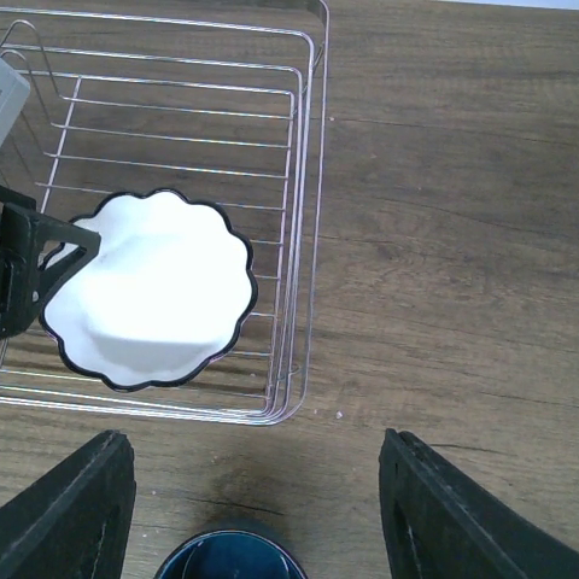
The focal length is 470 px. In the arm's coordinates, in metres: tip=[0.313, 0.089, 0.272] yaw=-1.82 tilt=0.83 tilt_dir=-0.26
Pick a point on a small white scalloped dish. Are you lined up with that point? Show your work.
Small white scalloped dish: pixel (157, 308)
Where the gripper would land if lowered straight down: (252, 475)
Offset right in the image ≈ -0.064 m
Offset up in the image ≈ 0.100 m
Image right, in the arm's axes = (cos(yaw), sin(yaw)) = (cos(-1.82), sin(-1.82)) = (-0.247, -0.969)
Image up, in the arm's axes = (-sin(yaw), cos(yaw)) = (0.969, -0.247)
Move = offset right * image right + offset up * image up = -0.064 * (-0.247, -0.969) + 0.100 * (0.969, -0.247) = (0.113, 0.037) m
Target = tip + move = (0.313, 0.089) + (0.113, 0.037) = (0.426, 0.126) m
Distance to move = sqrt(0.113^2 + 0.037^2) = 0.119 m
Lined up (within 0.02 m)? 0.119 >= 0.02, so no
